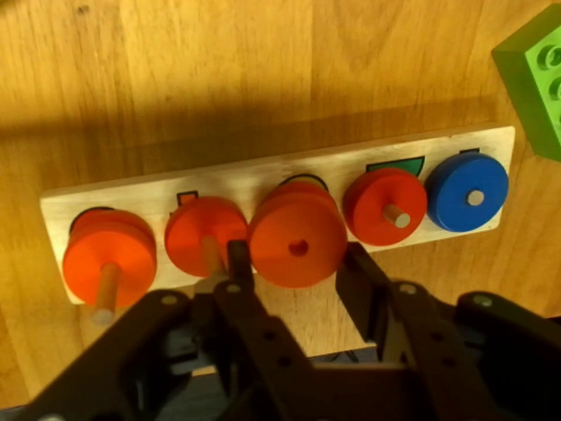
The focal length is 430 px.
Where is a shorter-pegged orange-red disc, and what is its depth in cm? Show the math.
Location: (207, 217)
Edge pixels: (177, 267), (228, 200)
Span in the image = √((228 - 177)² + (267 - 200)²) = 84 px
Physical span ≈ 3.5 cm
Distance = focal length × physical span / span in the image = 430 × 3.5 / 84 = 17.9 cm
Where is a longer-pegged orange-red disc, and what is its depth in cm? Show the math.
Location: (111, 238)
Edge pixels: (64, 254), (155, 260)
Span in the image = √((155 - 64)² + (260 - 254)²) = 91 px
Physical span ≈ 3.4 cm
Distance = focal length × physical span / span in the image = 430 × 3.4 / 91 = 16.1 cm
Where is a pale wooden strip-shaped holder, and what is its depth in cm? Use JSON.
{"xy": [241, 182], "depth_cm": 18.1}
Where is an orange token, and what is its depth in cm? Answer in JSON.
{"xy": [298, 230], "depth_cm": 15.8}
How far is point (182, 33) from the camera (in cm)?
16.8
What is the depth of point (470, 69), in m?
0.191
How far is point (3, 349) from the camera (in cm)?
21.3
